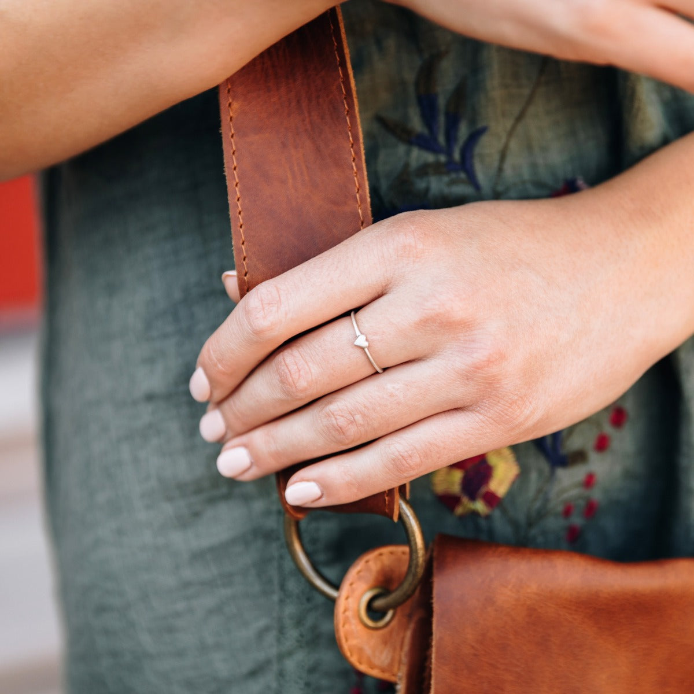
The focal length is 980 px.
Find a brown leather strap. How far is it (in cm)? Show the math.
Pixel: (295, 167)
Edge pixels: (288, 35), (302, 514)
Size in pixels = √((302 - 288)² + (514 - 35)²) = 479 px
Actual size ≈ 13.8 cm
Depth = focal length × actual size / size in pixels = 980 × 13.8 / 479 = 28.2 cm
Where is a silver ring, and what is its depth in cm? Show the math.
Pixel: (364, 343)
Edge pixels: (351, 313), (379, 372)
Size in pixels = √((379 - 351)² + (372 - 313)²) = 65 px
Actual size ≈ 1.8 cm
Depth = focal length × actual size / size in pixels = 980 × 1.8 / 65 = 27.1 cm
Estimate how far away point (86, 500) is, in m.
0.359
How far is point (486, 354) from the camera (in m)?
0.275
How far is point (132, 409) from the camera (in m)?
0.345
